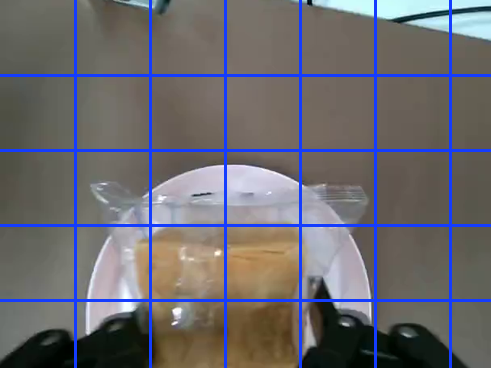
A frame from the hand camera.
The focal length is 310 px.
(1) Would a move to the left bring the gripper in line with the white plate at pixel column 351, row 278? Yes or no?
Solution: no
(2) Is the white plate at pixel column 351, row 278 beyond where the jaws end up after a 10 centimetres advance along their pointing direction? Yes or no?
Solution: no
